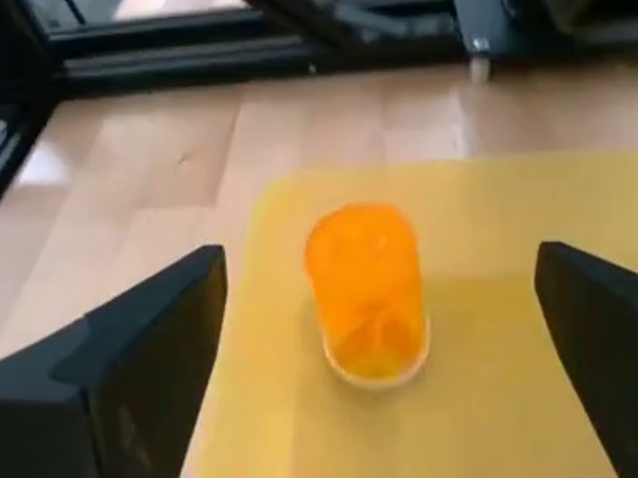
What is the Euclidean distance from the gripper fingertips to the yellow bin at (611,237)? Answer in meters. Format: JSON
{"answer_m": 0.183}
